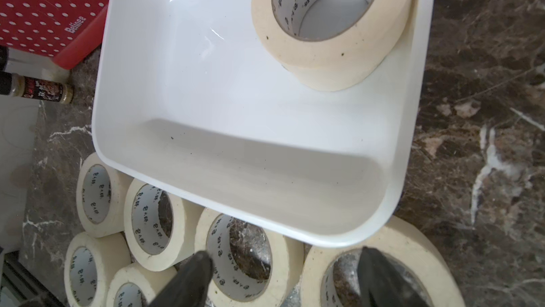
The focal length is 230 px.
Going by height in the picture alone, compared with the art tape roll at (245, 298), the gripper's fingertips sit higher.
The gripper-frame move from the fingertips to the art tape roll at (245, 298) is 1.6 in left, 5.7 in down and 2.6 in forward.
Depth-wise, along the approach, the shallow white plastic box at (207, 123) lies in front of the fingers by 8.0 in.
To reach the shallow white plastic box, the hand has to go left.
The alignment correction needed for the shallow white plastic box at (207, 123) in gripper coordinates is 4.1 in left and 1.3 in down.
